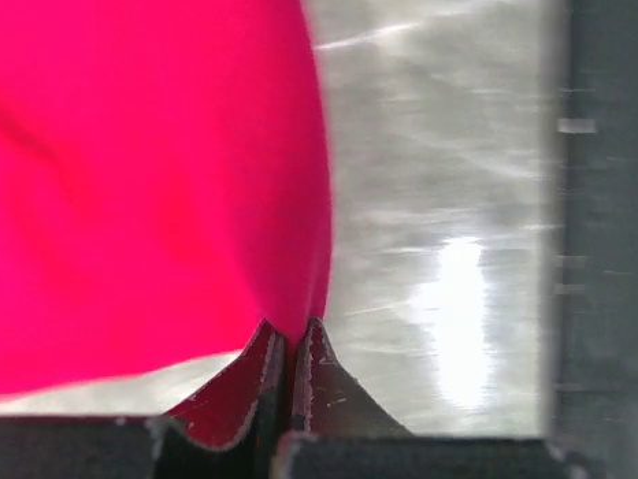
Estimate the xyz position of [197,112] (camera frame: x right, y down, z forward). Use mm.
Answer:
(-46, -48, 207)

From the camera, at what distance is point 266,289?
0.692 ft

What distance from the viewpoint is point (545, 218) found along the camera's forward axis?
0.21 metres

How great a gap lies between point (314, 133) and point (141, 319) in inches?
4.01

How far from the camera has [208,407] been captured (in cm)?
8.3

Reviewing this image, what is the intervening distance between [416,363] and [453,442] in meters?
0.19

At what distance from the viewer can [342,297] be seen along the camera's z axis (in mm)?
216

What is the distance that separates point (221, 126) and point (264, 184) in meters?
0.03

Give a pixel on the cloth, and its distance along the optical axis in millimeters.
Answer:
[89, 152], 209 millimeters

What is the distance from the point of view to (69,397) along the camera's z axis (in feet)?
0.74

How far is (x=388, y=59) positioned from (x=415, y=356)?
11.8 cm

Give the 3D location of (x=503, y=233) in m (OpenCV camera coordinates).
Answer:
(0.073, -0.002, 0.211)

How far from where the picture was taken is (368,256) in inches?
8.44

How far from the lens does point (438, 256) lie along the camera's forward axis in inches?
8.39

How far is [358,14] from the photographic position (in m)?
0.21
